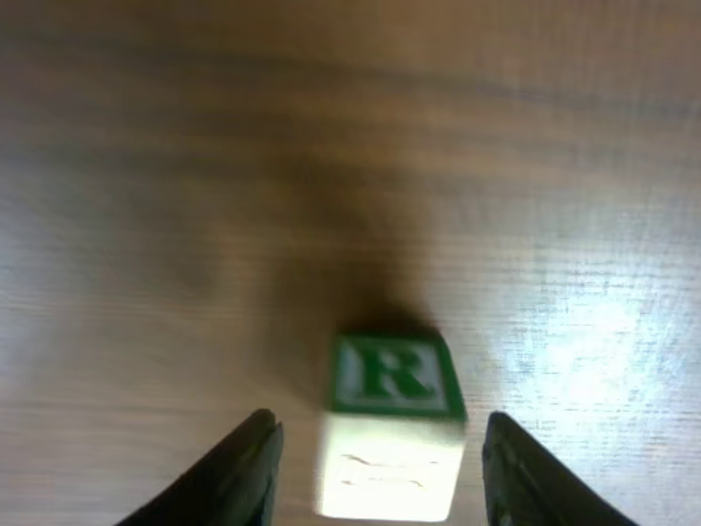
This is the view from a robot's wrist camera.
Along the viewing direction, how far away is the spot at (x=246, y=501)?

Roughly 3.0 inches.

distance from camera to the spot at (x=175, y=491)?

Roughly 2.5 inches.

Which is nearer to us in this shot, the spot at (x=428, y=475) or the spot at (x=192, y=459)?

The spot at (x=428, y=475).

So is the spot at (x=64, y=46) further from the camera than 6 inches, would you say?

Nope.

